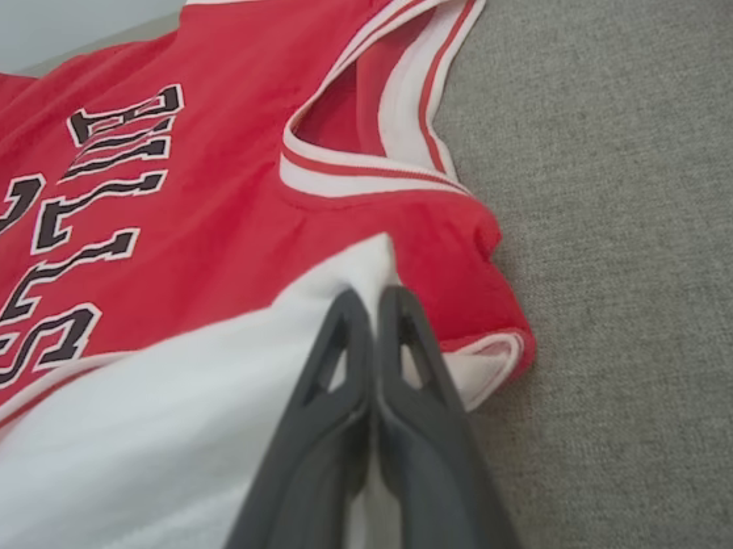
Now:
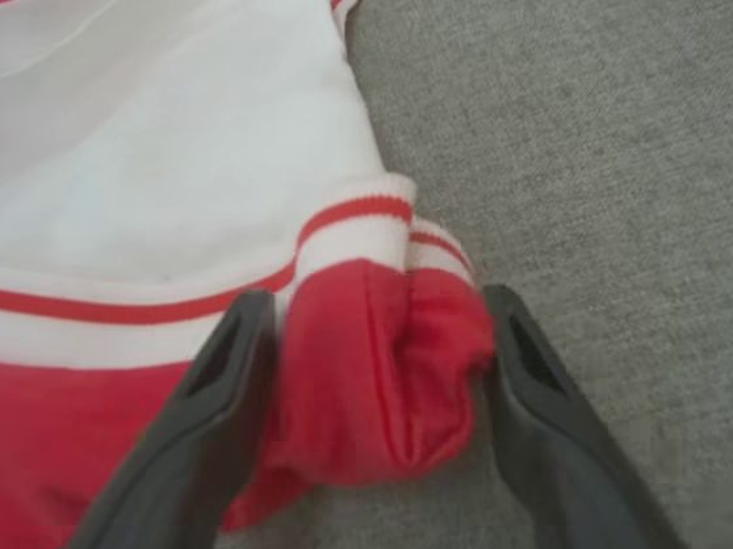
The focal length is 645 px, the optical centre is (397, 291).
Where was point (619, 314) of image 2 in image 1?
[580, 249]
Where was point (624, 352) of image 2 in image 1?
[577, 270]
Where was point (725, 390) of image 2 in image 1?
[630, 294]
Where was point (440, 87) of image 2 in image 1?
[504, 106]
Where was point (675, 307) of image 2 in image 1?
[614, 248]
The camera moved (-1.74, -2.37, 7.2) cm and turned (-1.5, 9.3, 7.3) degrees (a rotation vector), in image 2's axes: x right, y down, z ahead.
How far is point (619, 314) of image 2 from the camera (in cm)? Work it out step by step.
Match in image 1: (580, 249)
Lens distortion: small
Without the rotation = (580, 249) rotated by (1.5, -9.3, -7.3) degrees = (464, 218)
Shift in x = 464 - 619 = -155 px
Pixels from centre = 464 - 397 = 67 px
Depth = (focal length * move right - pixels from centre * move ahead) / shift = (645 * (-1.74) - 67 * 7.2) / (-155) = (-1122.3 - 482.4) / (-155) = -1604.7 / (-155) = 10.4 cm
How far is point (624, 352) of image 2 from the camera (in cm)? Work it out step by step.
Match in image 1: (577, 270)
Lens distortion: small
Without the rotation = (577, 270) rotated by (1.5, -9.3, -7.3) degrees = (464, 238)
Shift in x = 464 - 624 = -160 px
Pixels from centre = 464 - 397 = 67 px
Depth = (focal length * move right - pixels from centre * move ahead) / shift = (645 * (-1.74) - 67 * 7.2) / (-160) = (-1122.3 - 482.4) / (-160) = -1604.7 / (-160) = 10.0 cm
